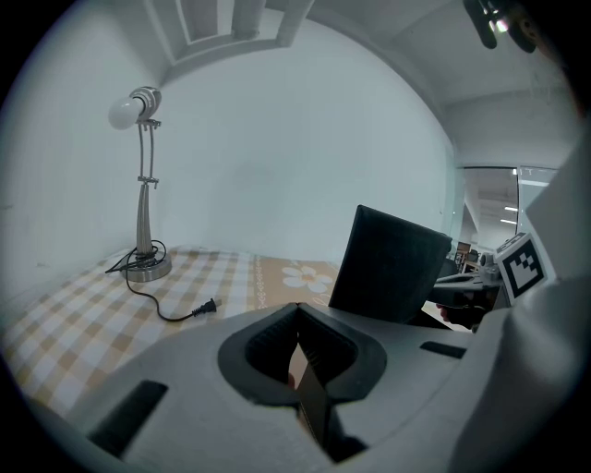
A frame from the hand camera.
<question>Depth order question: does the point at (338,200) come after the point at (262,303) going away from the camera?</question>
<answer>yes</answer>
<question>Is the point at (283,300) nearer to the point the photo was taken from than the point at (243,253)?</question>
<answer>yes</answer>
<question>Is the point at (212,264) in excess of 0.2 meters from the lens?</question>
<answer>yes</answer>
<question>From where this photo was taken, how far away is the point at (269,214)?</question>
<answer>0.537 meters</answer>
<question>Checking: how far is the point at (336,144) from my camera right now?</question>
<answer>0.559 meters</answer>
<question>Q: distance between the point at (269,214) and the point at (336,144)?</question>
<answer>0.449 meters</answer>
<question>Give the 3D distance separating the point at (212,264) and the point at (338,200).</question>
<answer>0.575 meters</answer>
